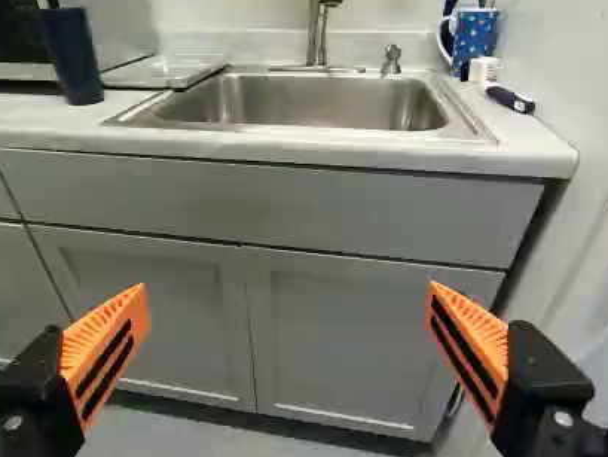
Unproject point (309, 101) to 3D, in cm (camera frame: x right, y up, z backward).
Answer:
(1.5, 33.3, -92.0)

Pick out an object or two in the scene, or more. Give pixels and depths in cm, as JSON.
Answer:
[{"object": "sink", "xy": [308, 130], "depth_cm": 54.8}, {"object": "blue patterned mug", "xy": [477, 36], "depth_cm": 78.4}, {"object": "dark blue cup", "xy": [72, 54], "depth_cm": 60.2}]

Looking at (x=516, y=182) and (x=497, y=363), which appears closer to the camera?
(x=497, y=363)

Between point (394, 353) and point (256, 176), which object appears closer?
point (256, 176)

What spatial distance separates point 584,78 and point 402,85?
1.430 feet

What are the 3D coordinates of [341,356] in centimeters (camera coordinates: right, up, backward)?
(7.8, -27.6, -77.4)

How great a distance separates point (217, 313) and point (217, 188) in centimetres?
32.1

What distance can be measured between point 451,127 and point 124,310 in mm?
554

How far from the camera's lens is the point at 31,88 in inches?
29.79

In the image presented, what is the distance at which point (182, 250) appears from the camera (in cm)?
66.1

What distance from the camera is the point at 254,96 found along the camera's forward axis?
929 mm

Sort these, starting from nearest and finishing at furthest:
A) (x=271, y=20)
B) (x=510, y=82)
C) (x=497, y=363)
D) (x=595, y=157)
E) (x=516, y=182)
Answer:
(x=497, y=363) < (x=595, y=157) < (x=516, y=182) < (x=510, y=82) < (x=271, y=20)

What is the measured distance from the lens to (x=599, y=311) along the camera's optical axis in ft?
1.449

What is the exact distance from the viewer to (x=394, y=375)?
2.571 ft

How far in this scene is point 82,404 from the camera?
4.79 inches

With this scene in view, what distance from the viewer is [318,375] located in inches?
32.51

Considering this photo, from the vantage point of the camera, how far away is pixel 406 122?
884mm

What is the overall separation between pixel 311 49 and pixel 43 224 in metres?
0.731
